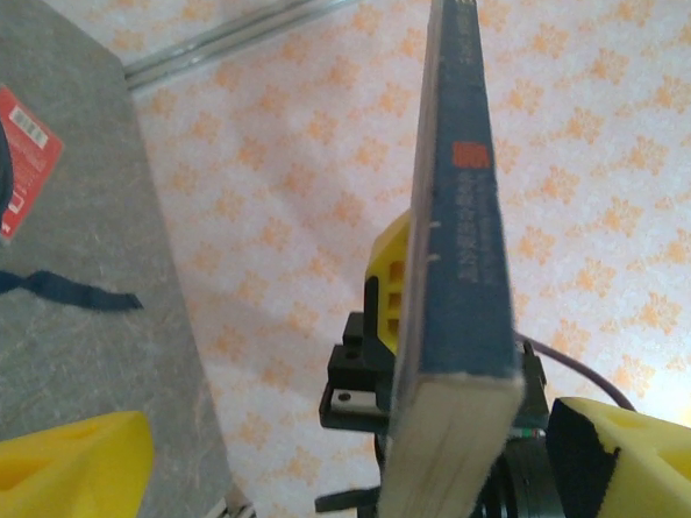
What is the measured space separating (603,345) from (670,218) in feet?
0.656

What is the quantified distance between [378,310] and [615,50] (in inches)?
26.74

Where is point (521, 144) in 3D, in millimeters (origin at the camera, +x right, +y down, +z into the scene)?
(262, -169, 676)

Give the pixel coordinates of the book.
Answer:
[458, 206]

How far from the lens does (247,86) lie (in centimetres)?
75.4

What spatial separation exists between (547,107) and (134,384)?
674 mm

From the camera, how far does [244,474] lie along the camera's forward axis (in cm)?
70.8

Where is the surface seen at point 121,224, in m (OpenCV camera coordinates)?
(-0.299, -0.047, 0.605)

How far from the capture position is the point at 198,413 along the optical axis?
63.7 cm

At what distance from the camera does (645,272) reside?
0.636 m

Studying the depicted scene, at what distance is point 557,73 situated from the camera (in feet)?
2.209

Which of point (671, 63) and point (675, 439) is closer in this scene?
point (675, 439)

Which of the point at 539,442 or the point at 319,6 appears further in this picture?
the point at 319,6

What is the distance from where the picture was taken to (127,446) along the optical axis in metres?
0.086

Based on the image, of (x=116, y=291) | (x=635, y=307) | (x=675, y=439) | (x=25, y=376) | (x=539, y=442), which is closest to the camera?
(x=675, y=439)

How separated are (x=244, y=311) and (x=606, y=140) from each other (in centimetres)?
59.8

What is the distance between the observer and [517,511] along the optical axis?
0.234m

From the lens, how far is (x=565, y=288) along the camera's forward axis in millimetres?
653
